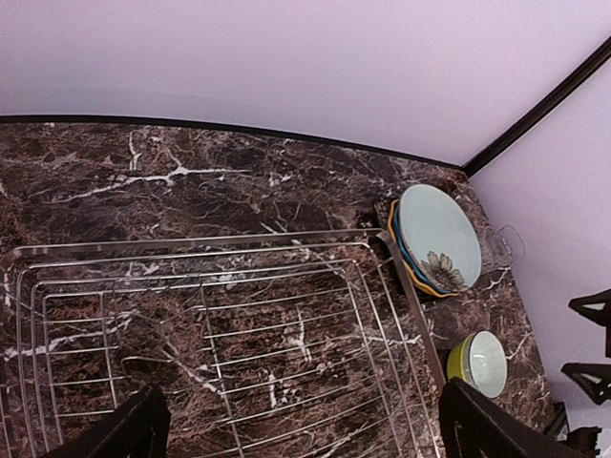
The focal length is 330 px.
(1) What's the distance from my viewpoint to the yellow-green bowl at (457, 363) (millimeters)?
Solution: 422 mm
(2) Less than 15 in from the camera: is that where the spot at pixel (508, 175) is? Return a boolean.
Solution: False
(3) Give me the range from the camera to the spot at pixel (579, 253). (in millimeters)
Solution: 596 mm
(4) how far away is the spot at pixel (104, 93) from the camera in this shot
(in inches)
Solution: 15.3 in
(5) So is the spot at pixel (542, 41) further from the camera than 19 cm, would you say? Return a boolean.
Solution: True
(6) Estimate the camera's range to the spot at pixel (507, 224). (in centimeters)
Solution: 78.5 cm
